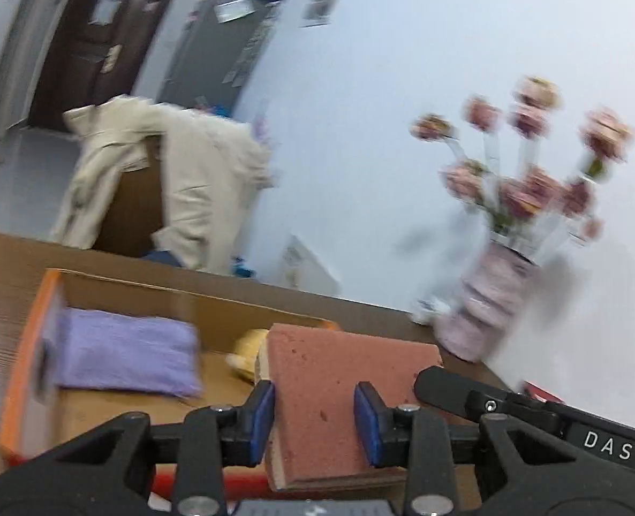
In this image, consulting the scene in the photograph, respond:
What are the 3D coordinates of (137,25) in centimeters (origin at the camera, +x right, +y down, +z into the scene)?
(-193.9, -257.6, 351.2)

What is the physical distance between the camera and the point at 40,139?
10.709 feet

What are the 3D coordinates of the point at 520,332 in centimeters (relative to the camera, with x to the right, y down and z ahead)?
(42.3, 14.9, 74.8)

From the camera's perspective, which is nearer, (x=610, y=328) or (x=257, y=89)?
(x=610, y=328)

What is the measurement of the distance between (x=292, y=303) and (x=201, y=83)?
98.71 inches

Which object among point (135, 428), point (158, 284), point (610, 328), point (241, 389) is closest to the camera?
point (135, 428)

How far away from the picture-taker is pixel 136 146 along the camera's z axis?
3.086 feet

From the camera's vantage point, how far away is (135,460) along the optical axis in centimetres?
7.1

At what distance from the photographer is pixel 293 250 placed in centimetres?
158.1

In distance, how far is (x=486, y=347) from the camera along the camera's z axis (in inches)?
30.18

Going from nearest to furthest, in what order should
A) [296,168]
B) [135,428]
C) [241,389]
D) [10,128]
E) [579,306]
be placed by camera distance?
[135,428], [241,389], [579,306], [296,168], [10,128]

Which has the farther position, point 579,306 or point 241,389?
point 579,306

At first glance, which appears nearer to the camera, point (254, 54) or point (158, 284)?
point (158, 284)

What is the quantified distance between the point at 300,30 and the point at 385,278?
177.6 centimetres

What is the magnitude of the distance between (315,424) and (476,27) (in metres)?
1.244

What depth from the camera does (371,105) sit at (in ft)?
4.502

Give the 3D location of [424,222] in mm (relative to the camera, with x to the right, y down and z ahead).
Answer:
(289, -99, 1055)

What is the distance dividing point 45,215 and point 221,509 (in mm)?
2570

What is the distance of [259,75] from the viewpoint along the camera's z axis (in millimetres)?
2530

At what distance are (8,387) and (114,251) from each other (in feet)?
2.616

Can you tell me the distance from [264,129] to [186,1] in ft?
9.060

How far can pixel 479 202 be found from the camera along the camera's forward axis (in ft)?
2.311

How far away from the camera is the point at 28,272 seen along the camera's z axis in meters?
0.406
